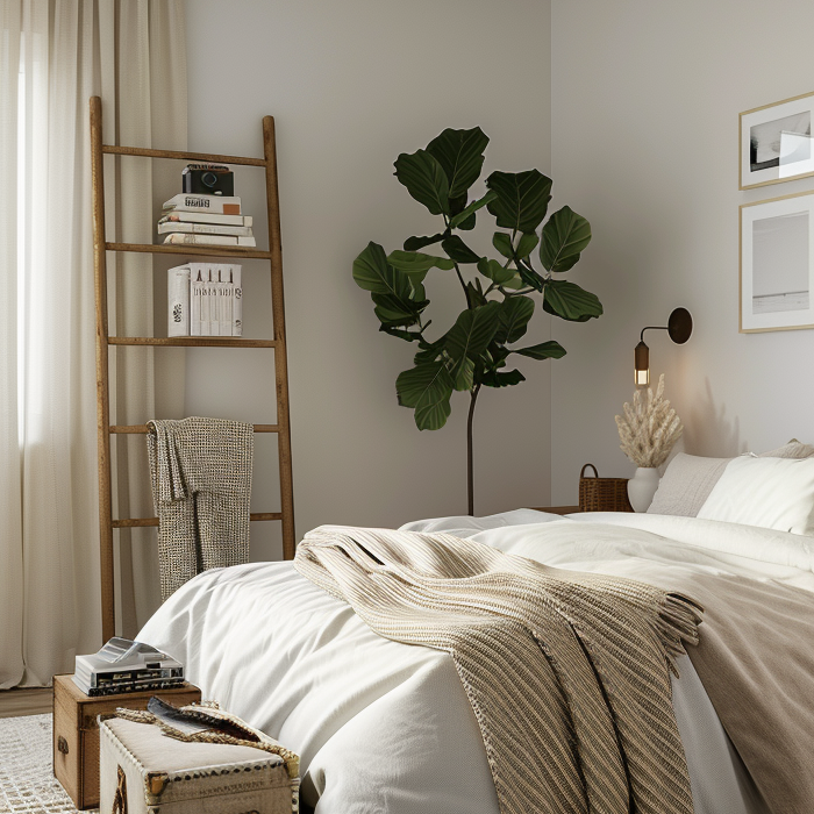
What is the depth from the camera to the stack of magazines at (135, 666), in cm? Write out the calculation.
Edge pixels: (73, 679), (183, 667)
True size across the line of sight ≈ 25.8 cm
Size in the image = √((183 − 73)² + (679 − 667)²) = 111 px
Focal length ≈ 1140 px
Distance from the camera = focal length × true size / size in the image = 1140 × 25.8 / 111 = 265.0 cm
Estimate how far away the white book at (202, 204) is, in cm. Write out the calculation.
Edge pixels: (163, 204), (241, 209)
True size across the line of sight ≈ 29.5 cm
Size in the image = √((241 − 163)² + (209 − 204)²) = 78 px
Distance from the camera = focal length × true size / size in the image = 1140 × 29.5 / 78 = 431.2 cm
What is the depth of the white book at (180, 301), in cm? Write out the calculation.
Edge pixels: (178, 265), (178, 337)
True size across the line of sight ≈ 27.0 cm
Size in the image = 337 − 265 = 72 px
Distance from the camera = focal length × true size / size in the image = 1140 × 27.0 / 72 = 427.5 cm
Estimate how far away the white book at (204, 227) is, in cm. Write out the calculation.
Edge pixels: (158, 222), (251, 225)
True size across the line of sight ≈ 35.1 cm
Size in the image = √((251 − 158)² + (225 − 222)²) = 93 px
Distance from the camera = focal length × true size / size in the image = 1140 × 35.1 / 93 = 430.3 cm
